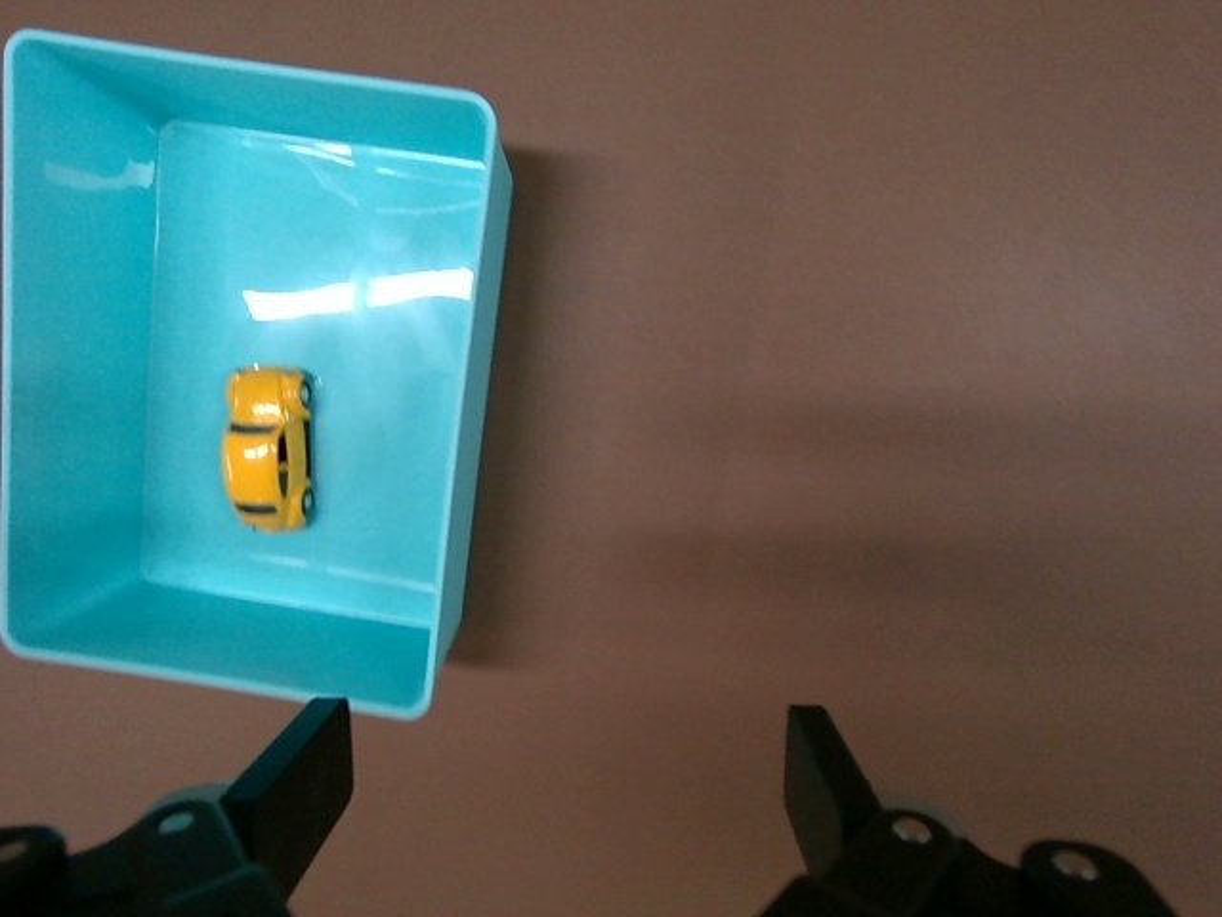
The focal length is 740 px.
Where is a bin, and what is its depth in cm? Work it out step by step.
Location: (79, 230)
Endpoints: (191, 680), (265, 65)
Apparent size = √((265 - 191)² + (680 - 65)²) = 619 px
True size ≈ 32.4 cm
Distance from the camera = focal length × true size / apparent size = 740 × 32.4 / 619 = 38.7 cm
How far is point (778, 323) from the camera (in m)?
0.46
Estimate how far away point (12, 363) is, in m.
0.39
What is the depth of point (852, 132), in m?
0.44
